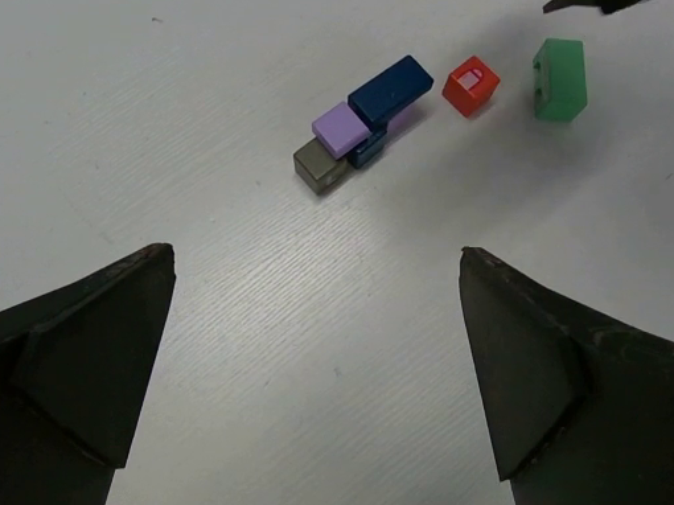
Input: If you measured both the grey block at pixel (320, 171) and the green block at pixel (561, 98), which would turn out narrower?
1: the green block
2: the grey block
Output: 2
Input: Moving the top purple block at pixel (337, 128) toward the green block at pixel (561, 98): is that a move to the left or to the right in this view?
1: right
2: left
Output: 1
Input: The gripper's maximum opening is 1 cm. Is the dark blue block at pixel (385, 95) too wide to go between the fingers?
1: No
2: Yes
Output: 2
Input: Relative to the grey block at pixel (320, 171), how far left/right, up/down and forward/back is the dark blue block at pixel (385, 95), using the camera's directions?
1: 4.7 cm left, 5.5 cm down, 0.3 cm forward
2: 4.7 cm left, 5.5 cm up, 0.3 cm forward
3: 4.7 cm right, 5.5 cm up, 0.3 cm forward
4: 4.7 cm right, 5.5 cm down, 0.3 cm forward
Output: 3
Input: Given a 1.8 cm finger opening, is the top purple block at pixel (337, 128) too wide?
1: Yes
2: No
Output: 1
